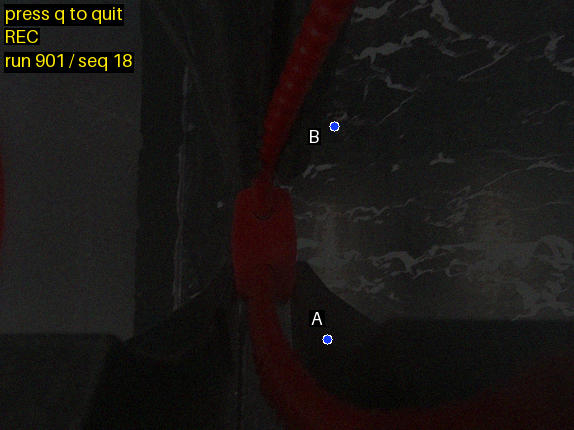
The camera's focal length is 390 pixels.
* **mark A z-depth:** 75mm
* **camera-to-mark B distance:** 330mm
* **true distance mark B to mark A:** 275mm
